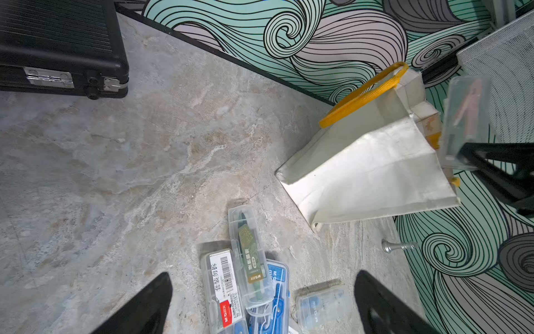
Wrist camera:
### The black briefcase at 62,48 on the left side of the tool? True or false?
true

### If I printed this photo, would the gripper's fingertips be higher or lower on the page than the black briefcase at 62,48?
lower

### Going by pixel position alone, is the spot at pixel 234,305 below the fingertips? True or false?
true

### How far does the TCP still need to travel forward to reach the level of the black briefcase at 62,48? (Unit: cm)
16.2 cm

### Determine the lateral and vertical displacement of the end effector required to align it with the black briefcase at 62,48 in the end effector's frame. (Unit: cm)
20.6 cm left; 10.7 cm up

